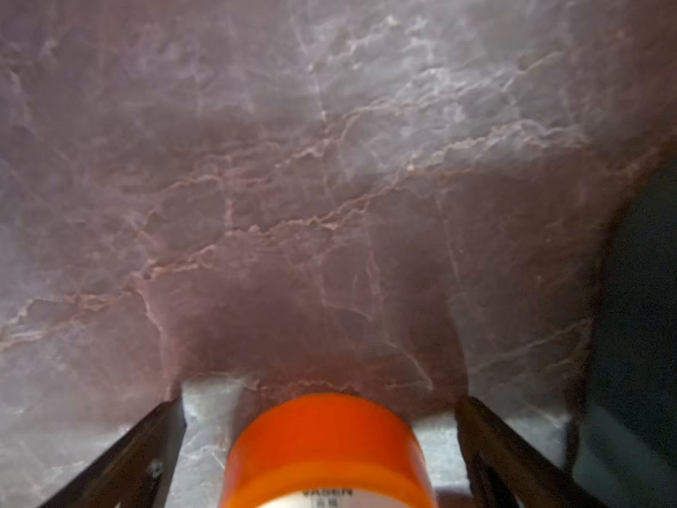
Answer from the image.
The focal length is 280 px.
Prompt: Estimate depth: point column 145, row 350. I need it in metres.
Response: 0.088

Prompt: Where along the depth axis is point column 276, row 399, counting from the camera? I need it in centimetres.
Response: 9.5

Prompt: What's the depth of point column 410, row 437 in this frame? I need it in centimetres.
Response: 9.4

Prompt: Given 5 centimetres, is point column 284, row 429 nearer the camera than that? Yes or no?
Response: No

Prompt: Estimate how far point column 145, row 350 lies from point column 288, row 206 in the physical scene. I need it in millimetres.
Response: 64

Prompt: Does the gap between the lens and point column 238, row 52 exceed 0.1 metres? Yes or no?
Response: No

